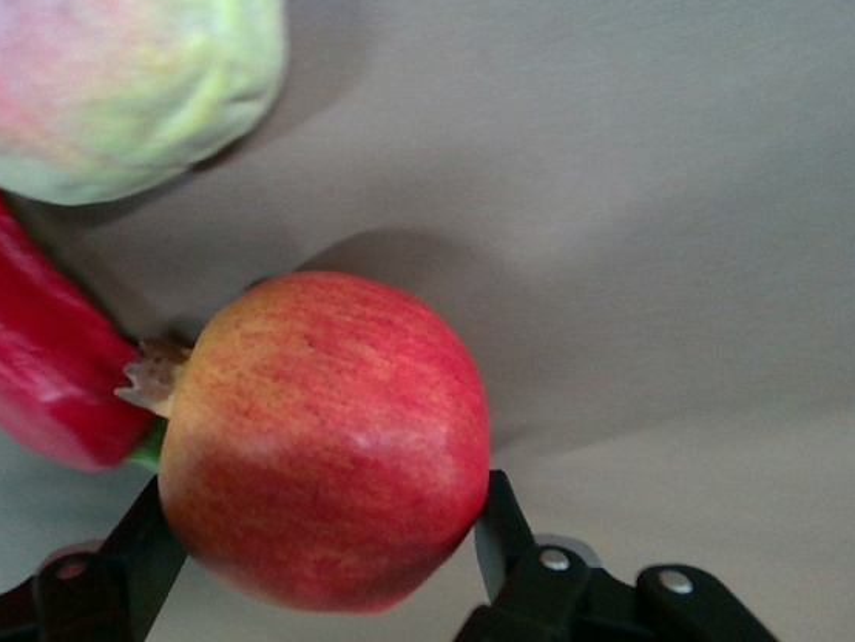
Prompt: Would you say the red-yellow apple is wider than 3 cm?
Response: yes

Prompt: Estimate the camera's range to the red-yellow apple. [cm] Roughly is fine.
Response: 11

Prompt: At what distance from the camera does the pinkish peach appear? [cm] Roughly is fine.
Response: 10

